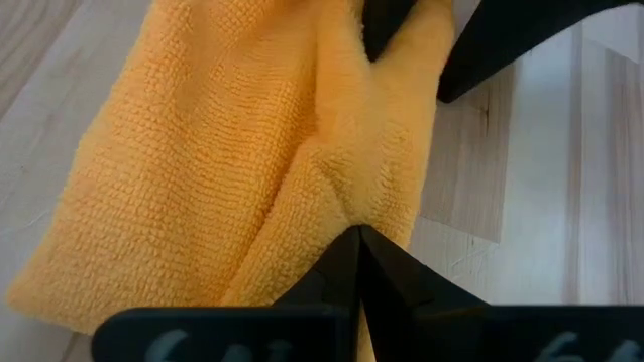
When point (274, 111) and point (582, 121) are compared by distance to the camera, the closer is point (274, 111).
When point (271, 224) and point (248, 57) are compared by distance to the camera, the closer is point (271, 224).
When point (191, 14) and point (580, 214) are compared by distance to the camera, the closer is point (191, 14).
Along the camera's viewing axis, point (181, 339) is 3.6cm out.
